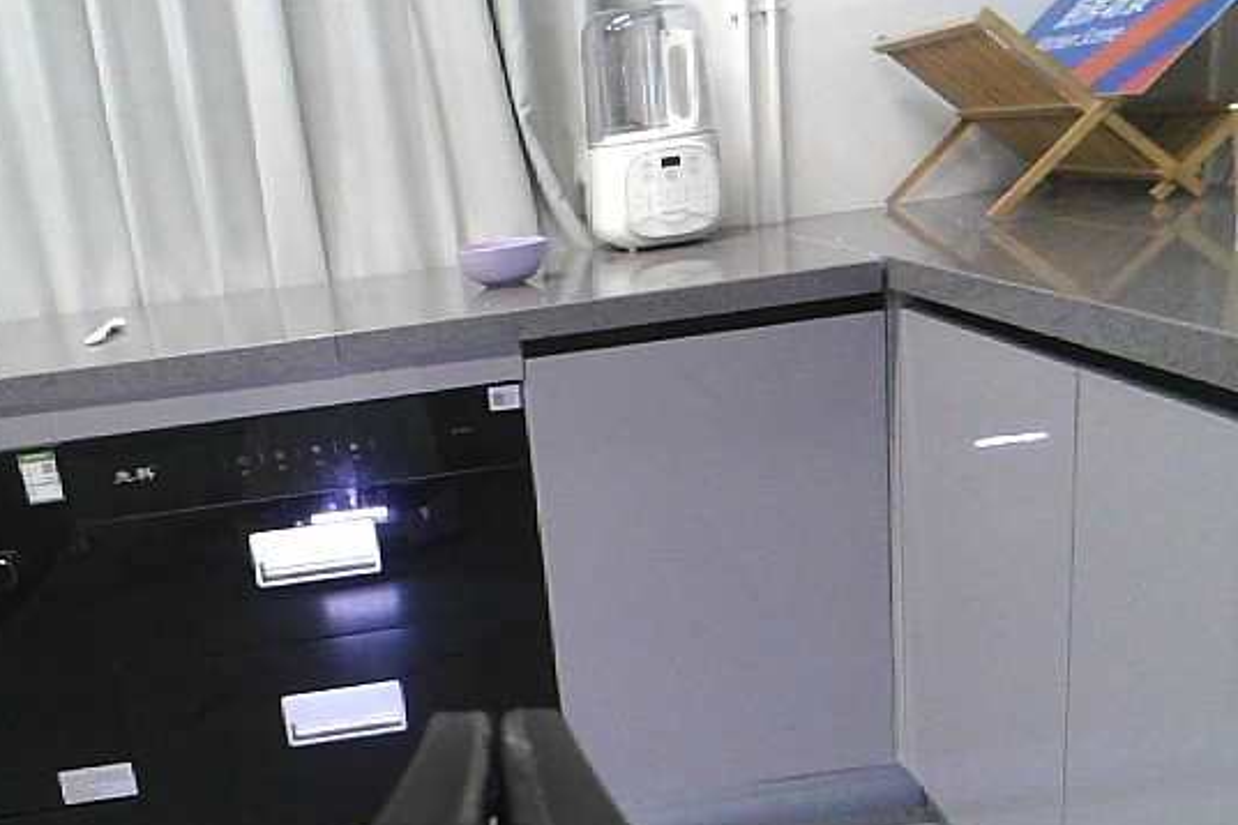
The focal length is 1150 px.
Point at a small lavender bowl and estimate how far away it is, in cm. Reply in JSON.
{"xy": [496, 259], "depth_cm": 159.0}
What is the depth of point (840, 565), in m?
1.56
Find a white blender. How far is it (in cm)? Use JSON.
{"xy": [651, 132], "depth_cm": 180.7}
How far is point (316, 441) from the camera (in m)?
1.46
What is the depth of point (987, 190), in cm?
201.5
